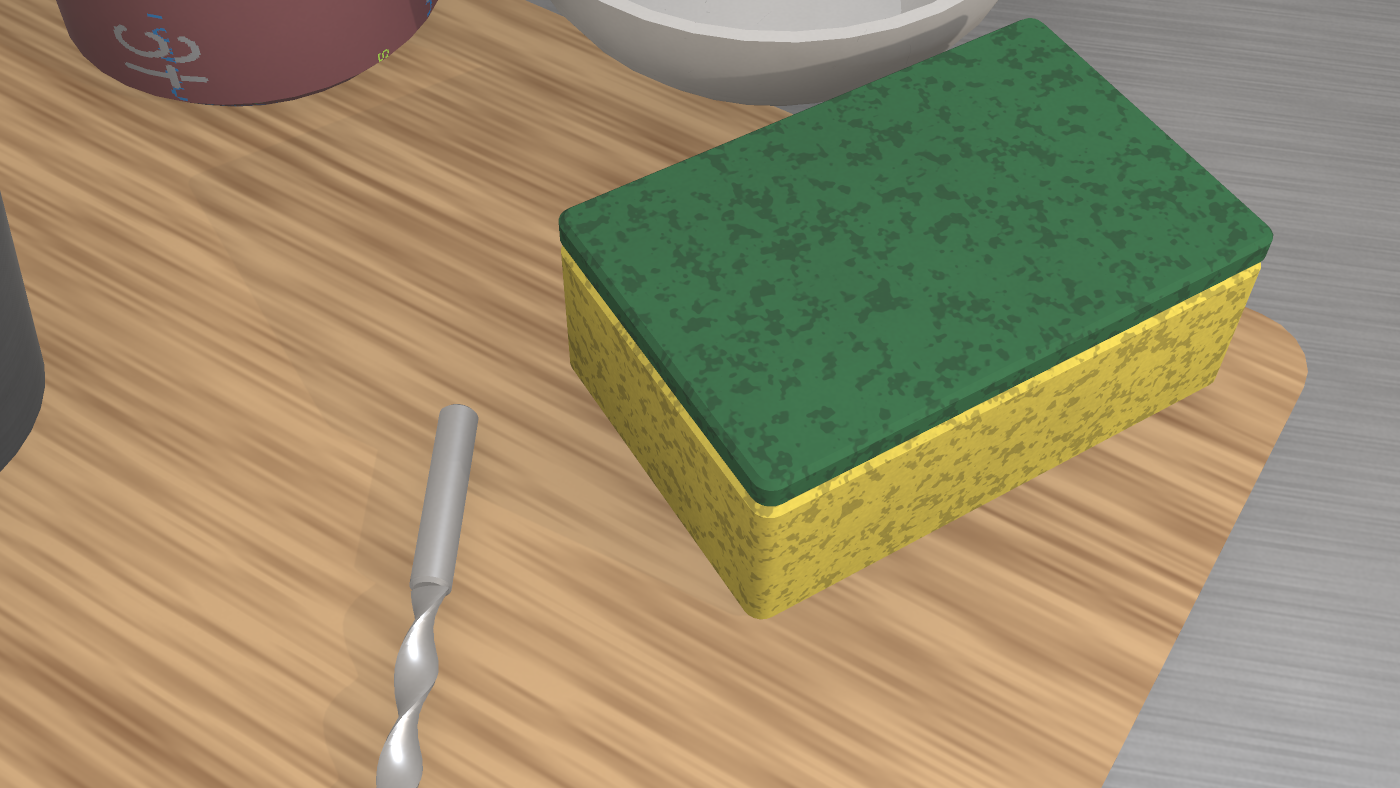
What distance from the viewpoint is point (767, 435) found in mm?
240

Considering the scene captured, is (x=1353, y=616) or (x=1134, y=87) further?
(x=1134, y=87)

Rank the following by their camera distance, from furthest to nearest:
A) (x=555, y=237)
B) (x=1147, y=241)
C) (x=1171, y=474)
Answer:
(x=555, y=237), (x=1171, y=474), (x=1147, y=241)

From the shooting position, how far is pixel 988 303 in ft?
0.839

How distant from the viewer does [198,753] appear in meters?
0.251

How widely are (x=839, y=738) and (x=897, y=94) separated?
4.32 inches

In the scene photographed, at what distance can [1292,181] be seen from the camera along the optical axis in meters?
0.329

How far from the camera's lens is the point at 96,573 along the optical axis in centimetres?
27.0

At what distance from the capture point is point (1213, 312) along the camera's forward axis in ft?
0.894

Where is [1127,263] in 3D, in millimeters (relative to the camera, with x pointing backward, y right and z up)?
(-261, 68, 21)

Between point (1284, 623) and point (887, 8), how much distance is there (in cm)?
15.7

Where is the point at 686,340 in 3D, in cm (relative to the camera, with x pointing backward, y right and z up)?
(-25.1, -0.2, 0.8)

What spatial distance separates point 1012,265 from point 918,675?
2.61 inches

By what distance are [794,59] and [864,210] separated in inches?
1.76

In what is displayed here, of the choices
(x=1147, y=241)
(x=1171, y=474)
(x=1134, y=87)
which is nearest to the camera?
(x=1147, y=241)

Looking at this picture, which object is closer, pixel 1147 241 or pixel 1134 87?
pixel 1147 241

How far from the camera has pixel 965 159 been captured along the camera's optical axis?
0.275 metres

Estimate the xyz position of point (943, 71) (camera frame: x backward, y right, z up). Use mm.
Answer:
(-289, 42, 56)

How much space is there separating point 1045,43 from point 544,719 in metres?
0.146

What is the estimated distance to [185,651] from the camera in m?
0.261

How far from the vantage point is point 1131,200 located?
27.0 centimetres

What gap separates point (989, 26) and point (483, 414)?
14.6cm

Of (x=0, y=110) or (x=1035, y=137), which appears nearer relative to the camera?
(x=1035, y=137)
